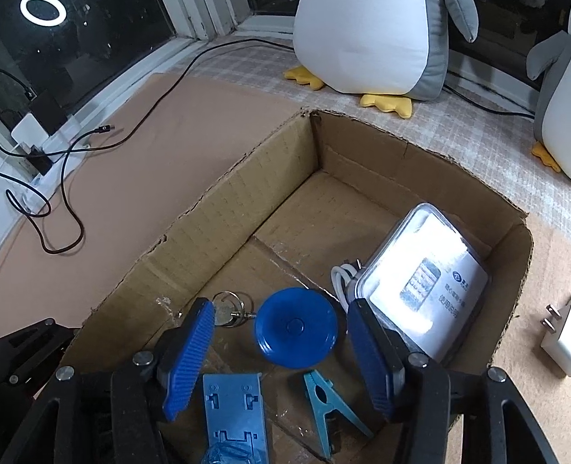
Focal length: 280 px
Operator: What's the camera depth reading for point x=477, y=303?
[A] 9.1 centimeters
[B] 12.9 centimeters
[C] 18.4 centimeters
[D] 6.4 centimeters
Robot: [B] 12.9 centimeters
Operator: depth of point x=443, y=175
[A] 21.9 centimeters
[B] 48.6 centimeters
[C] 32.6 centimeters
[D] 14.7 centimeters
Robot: [D] 14.7 centimeters
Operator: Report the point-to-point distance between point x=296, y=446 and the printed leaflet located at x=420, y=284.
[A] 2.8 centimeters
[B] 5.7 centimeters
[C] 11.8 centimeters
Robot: [C] 11.8 centimeters
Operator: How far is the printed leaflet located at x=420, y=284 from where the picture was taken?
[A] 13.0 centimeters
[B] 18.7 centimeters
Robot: [A] 13.0 centimeters
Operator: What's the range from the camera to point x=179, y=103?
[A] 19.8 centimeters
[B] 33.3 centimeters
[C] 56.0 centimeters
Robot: [B] 33.3 centimeters
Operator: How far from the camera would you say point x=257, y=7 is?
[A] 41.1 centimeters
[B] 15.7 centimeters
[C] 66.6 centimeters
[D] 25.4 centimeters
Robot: [A] 41.1 centimeters
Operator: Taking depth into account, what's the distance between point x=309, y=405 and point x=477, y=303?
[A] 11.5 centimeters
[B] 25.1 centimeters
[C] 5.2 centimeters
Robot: [A] 11.5 centimeters
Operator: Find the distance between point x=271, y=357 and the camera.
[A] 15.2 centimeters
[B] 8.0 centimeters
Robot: [A] 15.2 centimeters
